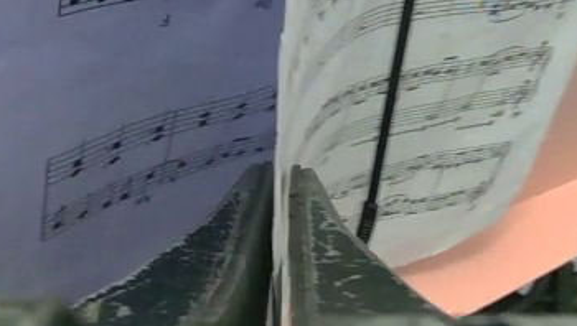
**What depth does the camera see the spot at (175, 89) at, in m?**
around 0.152 metres

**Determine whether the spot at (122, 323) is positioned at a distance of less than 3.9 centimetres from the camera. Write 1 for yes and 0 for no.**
0

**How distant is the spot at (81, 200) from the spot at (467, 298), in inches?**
around 7.6 inches

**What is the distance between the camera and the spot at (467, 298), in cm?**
around 29.7 centimetres

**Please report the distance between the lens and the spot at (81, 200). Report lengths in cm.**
around 15.3 centimetres

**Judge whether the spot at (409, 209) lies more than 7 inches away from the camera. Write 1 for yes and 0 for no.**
1

